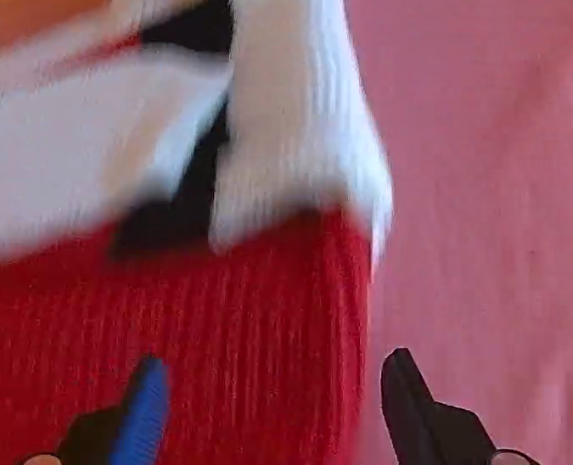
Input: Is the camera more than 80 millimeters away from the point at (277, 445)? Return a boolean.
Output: true
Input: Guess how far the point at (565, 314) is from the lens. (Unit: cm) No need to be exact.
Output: about 17 centimeters
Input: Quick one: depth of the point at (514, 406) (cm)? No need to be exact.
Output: about 16 centimeters
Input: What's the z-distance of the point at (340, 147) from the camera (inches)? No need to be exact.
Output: about 8 inches
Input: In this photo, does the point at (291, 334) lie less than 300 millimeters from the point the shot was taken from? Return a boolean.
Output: true
